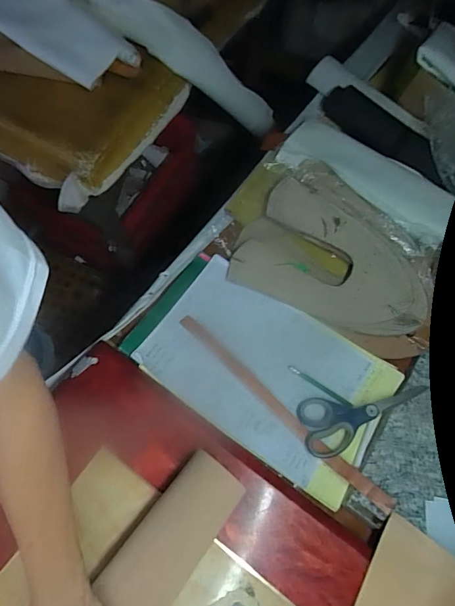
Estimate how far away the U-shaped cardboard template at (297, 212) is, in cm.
66.6
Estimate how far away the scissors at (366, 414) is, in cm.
57.3
